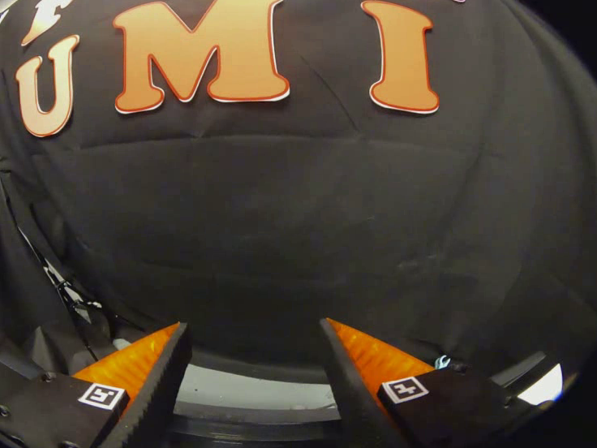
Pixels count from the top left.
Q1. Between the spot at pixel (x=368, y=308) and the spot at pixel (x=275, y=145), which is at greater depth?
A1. The spot at pixel (x=368, y=308)

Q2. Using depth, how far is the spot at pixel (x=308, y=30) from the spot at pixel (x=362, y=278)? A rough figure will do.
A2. 0.63m

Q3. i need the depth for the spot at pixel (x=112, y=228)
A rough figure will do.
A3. 0.60m

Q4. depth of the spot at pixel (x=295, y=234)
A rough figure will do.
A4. 0.56m

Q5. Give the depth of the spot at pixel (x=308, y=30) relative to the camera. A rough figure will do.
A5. 0.38m

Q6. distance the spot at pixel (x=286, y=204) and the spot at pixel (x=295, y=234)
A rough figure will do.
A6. 0.08m

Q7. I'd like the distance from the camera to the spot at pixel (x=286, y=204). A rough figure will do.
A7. 0.54m

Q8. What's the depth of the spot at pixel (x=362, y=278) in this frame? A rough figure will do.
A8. 0.61m

